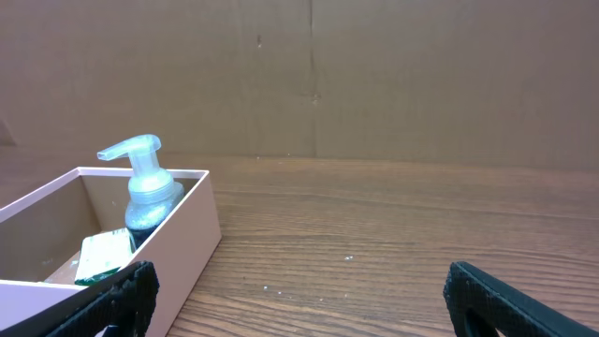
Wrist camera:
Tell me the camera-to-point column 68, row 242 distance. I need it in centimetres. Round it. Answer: Approximately 39 cm
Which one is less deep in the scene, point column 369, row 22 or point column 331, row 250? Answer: Point column 331, row 250
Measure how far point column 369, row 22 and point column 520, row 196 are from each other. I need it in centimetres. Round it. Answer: Approximately 37 cm
